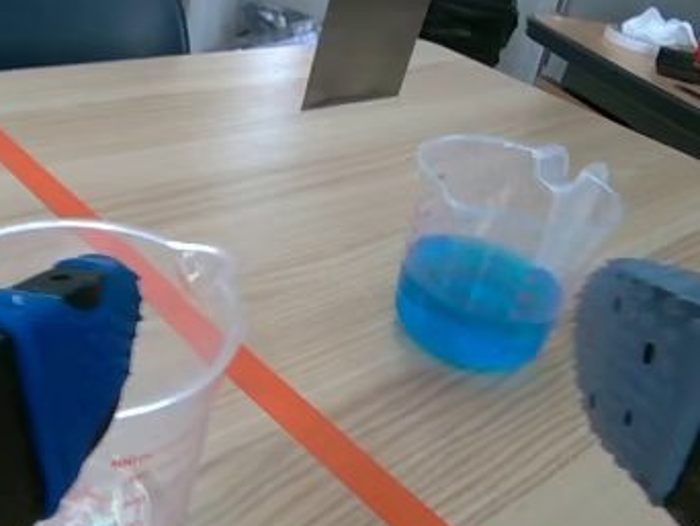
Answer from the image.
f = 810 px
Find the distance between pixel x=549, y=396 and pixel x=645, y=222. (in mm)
256 millimeters
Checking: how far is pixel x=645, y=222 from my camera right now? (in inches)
23.3 inches
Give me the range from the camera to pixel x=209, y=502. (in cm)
28.1 centimeters
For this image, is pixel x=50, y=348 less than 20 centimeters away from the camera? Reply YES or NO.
YES
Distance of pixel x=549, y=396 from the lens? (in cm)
38.3 centimeters
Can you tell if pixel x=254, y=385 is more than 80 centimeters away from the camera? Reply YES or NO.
NO
